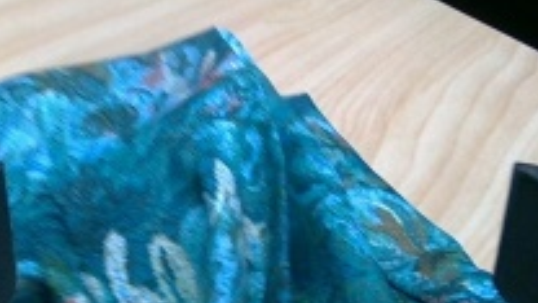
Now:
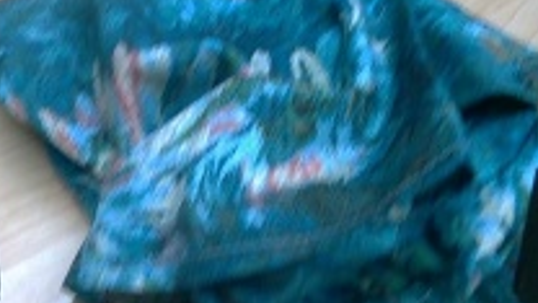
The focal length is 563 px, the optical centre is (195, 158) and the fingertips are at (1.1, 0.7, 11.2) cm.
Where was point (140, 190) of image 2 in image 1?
out of view
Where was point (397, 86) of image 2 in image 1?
out of view
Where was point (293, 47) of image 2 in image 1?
[153, 231]
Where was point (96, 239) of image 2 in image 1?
out of view
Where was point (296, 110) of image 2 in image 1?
out of view
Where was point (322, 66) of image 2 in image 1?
[185, 259]
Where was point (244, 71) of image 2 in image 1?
[69, 301]
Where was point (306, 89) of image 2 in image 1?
out of view
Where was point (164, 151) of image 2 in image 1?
out of view
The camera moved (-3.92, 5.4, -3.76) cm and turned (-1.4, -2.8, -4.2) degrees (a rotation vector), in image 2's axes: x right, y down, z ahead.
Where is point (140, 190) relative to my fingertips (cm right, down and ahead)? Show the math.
Same point in image 1: out of view, so can't triangulate
Estimated depth ≈ 15.5 cm
Right of the camera = (x − centre x) × depth / focal length = (140 − 195) × 15.5 / 563 = -1.5 cm
Down from the camera = (y − centre y) × depth / focal length = (190 − 158) × 15.5 / 563 = 0.9 cm
Offset = (right, down, depth) − fingertips = (-1.5, 0.9, 15.5) − (1.1, 0.7, 11.2) = (-2.6, 0.2, 4.3) cm
Is that point where the fingertips would close? no
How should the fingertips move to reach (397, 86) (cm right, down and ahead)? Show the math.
Same point in image 1: out of view, so can't triangulate
Estimated depth ≈ 15.9 cm
Right of the camera = (x − centre x) × depth / focal length = (397 − 195) × 15.9 / 563 = 5.7 cm
Down from the camera = (y − centre y) × depth / focal length = (86 − 158) × 15.9 / 563 = -2.0 cm
Offset = (right, down, depth) − fingertips = (5.7, -2.0, 15.9) − (1.1, 0.7, 11.2) = (4.6, -2.7, 4.7) cm
Is that point where the fingertips would close? no
